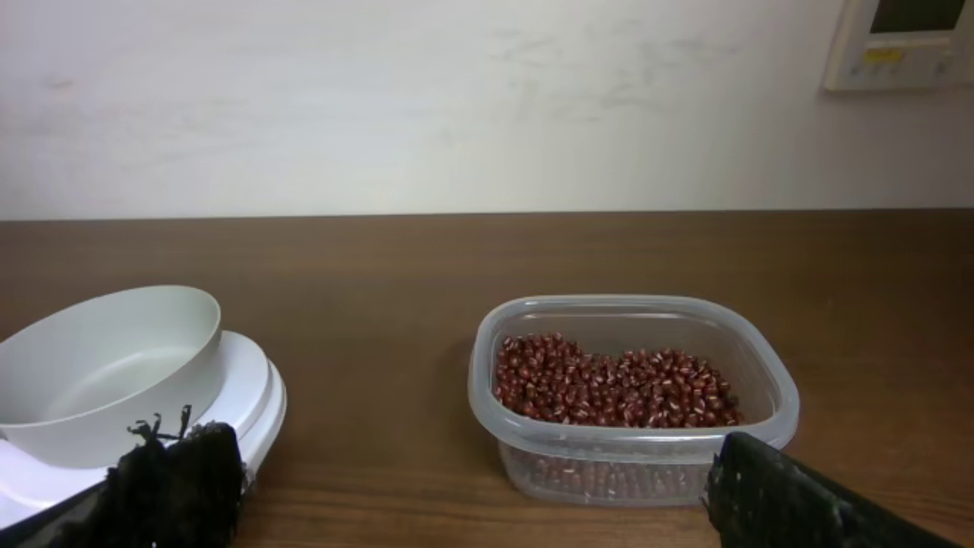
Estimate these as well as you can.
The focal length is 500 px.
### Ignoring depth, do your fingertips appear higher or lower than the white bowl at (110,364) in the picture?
lower

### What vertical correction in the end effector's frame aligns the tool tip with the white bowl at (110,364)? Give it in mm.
down by 114 mm

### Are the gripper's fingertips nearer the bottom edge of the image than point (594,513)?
no

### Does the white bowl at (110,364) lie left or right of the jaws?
left

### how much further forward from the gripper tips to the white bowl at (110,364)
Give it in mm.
190 mm

